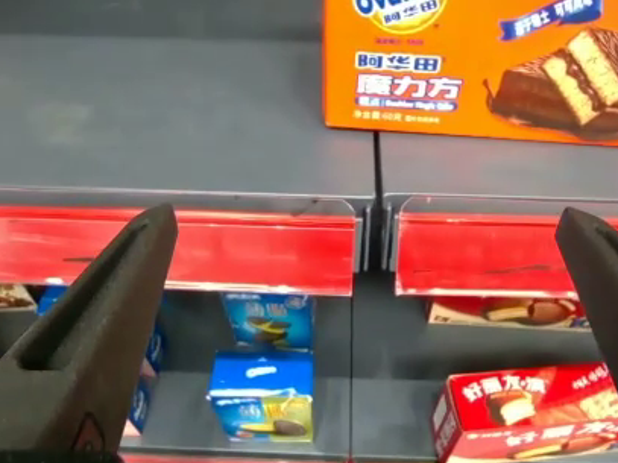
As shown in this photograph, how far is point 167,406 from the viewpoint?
58.0 centimetres

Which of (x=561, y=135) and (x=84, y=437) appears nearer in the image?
(x=84, y=437)

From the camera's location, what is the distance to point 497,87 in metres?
0.228

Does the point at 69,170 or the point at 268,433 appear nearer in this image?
the point at 69,170

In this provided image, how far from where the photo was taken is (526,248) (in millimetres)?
223

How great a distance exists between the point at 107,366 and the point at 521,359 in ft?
2.014

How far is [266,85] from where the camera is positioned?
291 mm

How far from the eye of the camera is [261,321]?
583 mm

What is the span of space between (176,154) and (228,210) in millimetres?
45

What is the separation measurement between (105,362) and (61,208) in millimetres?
180

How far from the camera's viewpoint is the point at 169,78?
0.983 ft

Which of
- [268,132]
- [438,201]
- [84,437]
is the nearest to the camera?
[84,437]

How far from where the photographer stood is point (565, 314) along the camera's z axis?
0.623 m

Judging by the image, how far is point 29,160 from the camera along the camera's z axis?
25.6 centimetres

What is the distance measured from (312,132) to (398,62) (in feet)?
0.194

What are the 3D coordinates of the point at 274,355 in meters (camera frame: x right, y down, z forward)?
(-0.032, 0.117, 0.470)

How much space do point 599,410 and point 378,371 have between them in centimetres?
24.2

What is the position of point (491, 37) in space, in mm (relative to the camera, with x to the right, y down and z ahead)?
(78, -84, 210)

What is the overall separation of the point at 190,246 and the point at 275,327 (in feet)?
1.203

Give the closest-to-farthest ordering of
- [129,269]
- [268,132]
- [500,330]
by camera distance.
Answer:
[129,269]
[268,132]
[500,330]

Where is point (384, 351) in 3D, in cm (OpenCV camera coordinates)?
(9.6, 15.1, 62.0)

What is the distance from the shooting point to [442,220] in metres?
0.219

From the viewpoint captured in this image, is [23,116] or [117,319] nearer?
[117,319]
